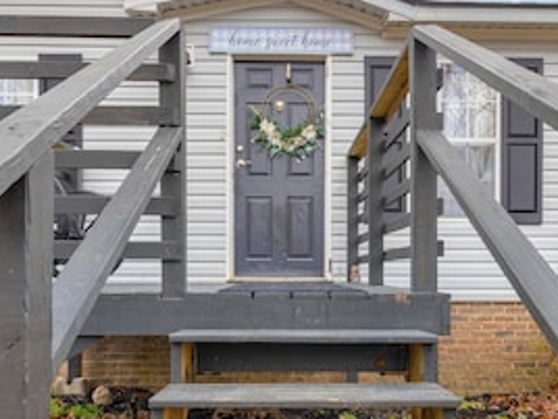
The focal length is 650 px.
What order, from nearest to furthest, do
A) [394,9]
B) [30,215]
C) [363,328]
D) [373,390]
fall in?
[30,215]
[373,390]
[363,328]
[394,9]

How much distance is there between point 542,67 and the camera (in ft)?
22.1

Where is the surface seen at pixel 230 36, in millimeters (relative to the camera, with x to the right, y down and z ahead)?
(-470, -1674, 6717)

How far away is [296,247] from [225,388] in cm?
446

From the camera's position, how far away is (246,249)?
21.9 ft

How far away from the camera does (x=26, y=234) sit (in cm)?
118

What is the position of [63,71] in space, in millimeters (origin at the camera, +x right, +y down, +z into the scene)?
(-1028, -642, 3269)

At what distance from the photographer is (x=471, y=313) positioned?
6.49m

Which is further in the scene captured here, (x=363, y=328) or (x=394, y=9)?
(x=394, y=9)

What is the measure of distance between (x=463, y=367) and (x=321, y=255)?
1.84 meters

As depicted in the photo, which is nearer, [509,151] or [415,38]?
[415,38]

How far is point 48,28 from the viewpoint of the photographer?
3238 millimetres

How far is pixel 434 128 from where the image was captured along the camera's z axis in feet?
9.02

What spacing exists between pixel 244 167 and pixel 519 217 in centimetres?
284

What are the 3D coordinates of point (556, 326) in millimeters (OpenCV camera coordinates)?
(639, 269, 1445)

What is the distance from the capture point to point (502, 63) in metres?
1.92

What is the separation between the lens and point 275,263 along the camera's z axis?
6.69 m

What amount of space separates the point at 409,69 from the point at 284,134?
3.65 meters

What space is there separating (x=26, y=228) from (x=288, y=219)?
5564mm

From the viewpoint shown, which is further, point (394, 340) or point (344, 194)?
point (344, 194)

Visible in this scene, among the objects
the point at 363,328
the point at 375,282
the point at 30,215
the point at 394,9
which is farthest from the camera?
the point at 394,9

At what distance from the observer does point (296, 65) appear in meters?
6.80

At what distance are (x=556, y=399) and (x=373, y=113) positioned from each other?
3.60m
